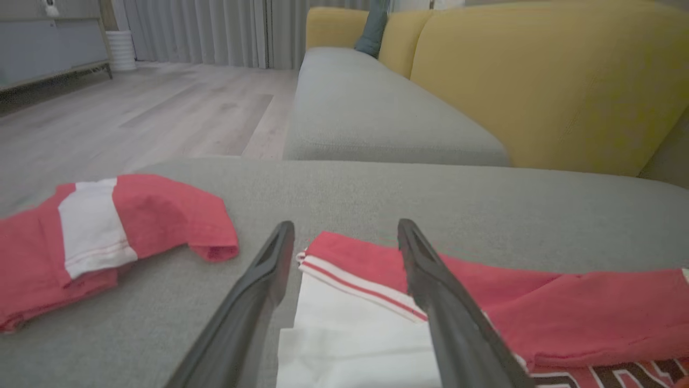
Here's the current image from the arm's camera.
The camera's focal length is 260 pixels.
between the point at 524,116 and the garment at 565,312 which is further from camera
The point at 524,116.
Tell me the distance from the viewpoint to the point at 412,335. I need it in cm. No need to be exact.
Approx. 17cm.
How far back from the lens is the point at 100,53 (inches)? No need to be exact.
Approx. 84in.
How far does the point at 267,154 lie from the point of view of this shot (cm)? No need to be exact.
Approx. 128cm.
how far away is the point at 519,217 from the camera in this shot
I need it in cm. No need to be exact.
Approx. 31cm.
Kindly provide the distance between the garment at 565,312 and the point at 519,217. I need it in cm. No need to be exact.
Approx. 15cm.
